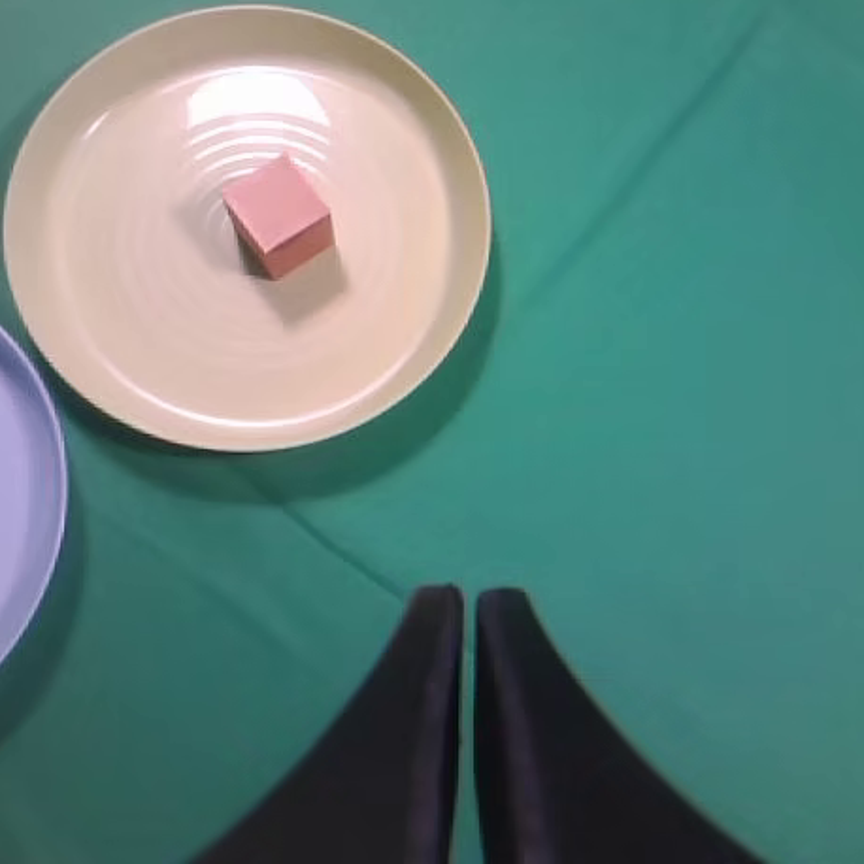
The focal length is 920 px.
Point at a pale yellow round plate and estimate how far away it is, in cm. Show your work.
Position in the image: (406, 300)
Opposite edges: (4, 229), (491, 229)
Size in pixels = 491 − 4 = 487 px
True size ≈ 18.9 cm
Distance = focal length × true size ÷ size in pixels = 920 × 18.9 ÷ 487 = 35.7 cm
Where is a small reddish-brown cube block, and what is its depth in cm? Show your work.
Position in the image: (280, 217)
Opposite edges: (251, 170), (302, 264)
Size in pixels = √((302 − 251)² + (264 − 170)²) = 107 px
True size ≈ 4.1 cm
Distance = focal length × true size ÷ size in pixels = 920 × 4.1 ÷ 107 = 35.3 cm
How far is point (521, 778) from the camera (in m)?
0.075
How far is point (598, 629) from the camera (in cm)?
36.1
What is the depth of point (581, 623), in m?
0.361
